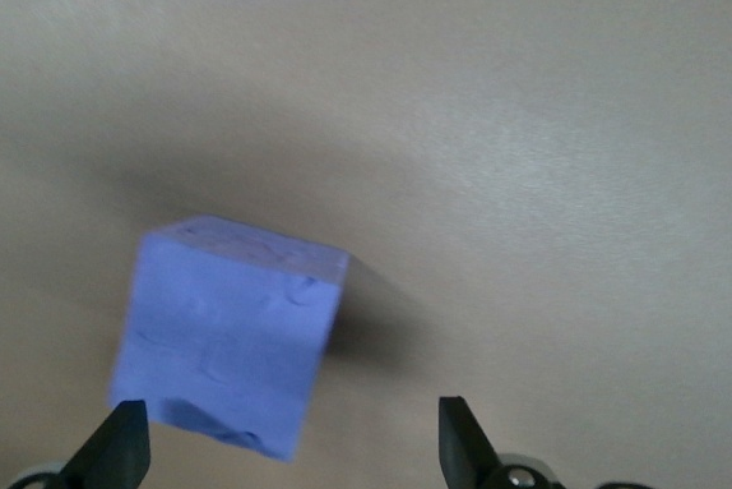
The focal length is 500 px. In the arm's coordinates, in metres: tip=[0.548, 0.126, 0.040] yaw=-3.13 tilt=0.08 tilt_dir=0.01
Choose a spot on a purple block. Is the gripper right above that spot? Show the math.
Purple block: pixel (228, 337)
Where the gripper would land: (294, 404)
Offset right in the image: about -0.019 m
Offset up in the image: about 0.026 m
Image right, in the arm's axes = (cos(yaw), sin(yaw)) = (cos(-3.13), sin(-3.13)) = (-1.000, -0.012)
Image up, in the arm's axes = (-sin(yaw), cos(yaw)) = (0.012, -1.000)
Move = offset right * image right + offset up * image up = -0.019 * (-1.000, -0.012) + 0.026 * (0.012, -1.000) = (0.019, -0.026) m
Goal = tip + move = (0.548, 0.126) + (0.019, -0.026) = (0.567, 0.100) m
Distance to move = sqrt(0.019^2 + (-0.026)^2) = 0.032 m
Lined up (within 0.02 m)? 0.032 >= 0.02, so no
